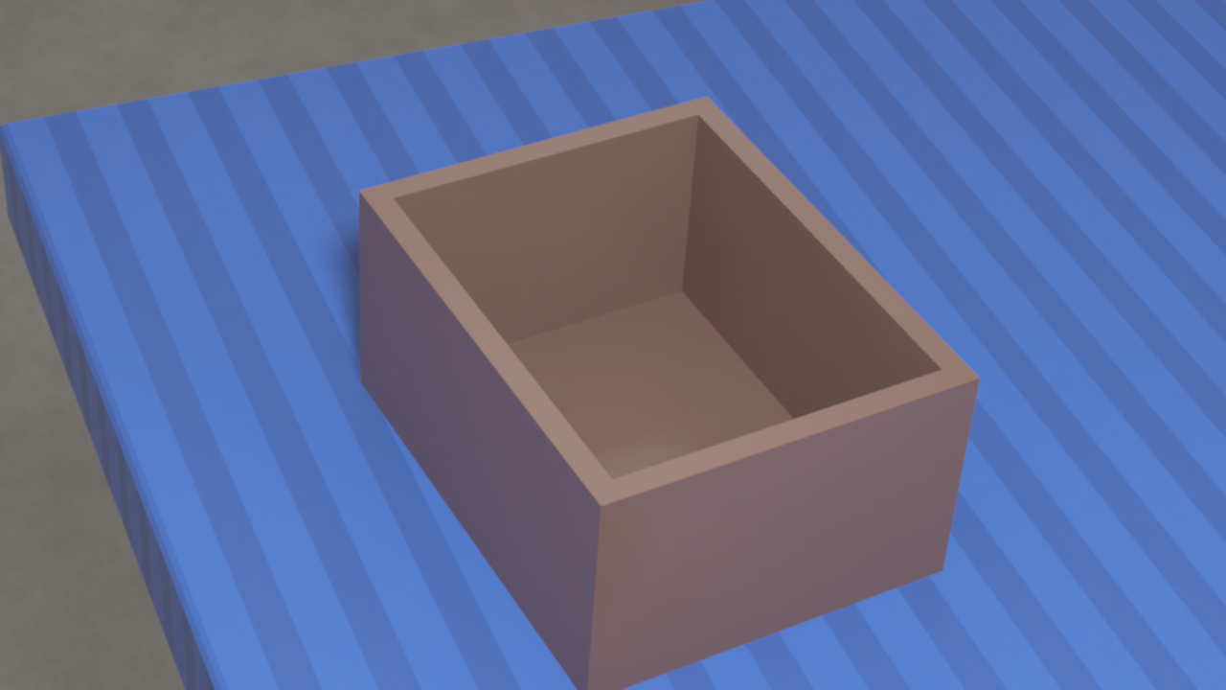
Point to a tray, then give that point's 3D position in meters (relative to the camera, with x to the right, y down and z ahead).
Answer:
(650, 367), at (0.008, 0.005, 0.549)

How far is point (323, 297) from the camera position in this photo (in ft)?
1.85

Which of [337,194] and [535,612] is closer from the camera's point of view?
[535,612]

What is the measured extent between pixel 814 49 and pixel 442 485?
0.19 m

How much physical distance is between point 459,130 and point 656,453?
122 millimetres

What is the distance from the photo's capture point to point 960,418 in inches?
19.05

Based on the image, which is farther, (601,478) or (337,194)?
(337,194)

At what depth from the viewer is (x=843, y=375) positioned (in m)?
0.52

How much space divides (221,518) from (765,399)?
115 millimetres

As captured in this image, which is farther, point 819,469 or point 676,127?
point 676,127

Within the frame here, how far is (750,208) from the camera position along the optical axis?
1.739ft

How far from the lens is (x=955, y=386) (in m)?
0.48

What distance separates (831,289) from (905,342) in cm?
2.5

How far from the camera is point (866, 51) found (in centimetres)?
65.1

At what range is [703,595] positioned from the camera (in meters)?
0.48

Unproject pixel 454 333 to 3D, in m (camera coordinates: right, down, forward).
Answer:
(-0.030, -0.002, 0.487)

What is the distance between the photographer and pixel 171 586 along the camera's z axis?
0.50 metres

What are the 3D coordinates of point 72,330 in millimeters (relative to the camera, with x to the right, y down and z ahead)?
(-116, -3, 561)
